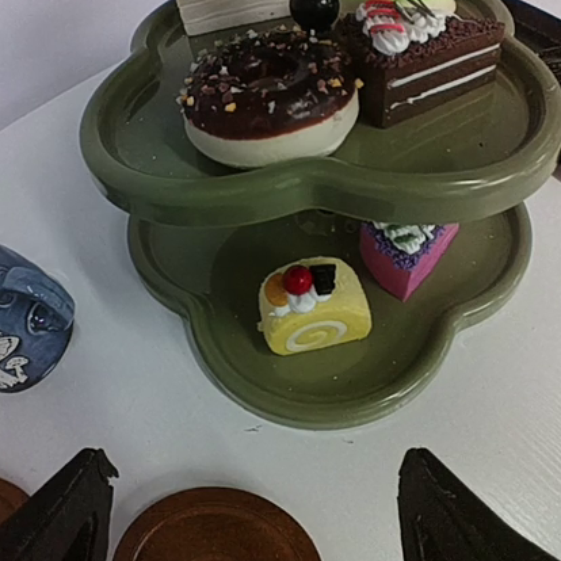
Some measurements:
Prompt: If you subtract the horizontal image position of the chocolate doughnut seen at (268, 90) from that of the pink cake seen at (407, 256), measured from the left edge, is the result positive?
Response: Yes

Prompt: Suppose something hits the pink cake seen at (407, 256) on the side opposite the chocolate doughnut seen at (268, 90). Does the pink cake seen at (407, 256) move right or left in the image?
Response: Left

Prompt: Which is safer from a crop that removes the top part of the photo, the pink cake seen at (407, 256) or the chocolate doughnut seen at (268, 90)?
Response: The pink cake

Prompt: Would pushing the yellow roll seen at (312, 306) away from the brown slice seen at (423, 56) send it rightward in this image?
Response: No

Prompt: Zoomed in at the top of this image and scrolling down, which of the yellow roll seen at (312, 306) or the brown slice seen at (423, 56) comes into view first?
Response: The brown slice

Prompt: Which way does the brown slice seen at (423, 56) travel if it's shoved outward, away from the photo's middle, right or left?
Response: Right

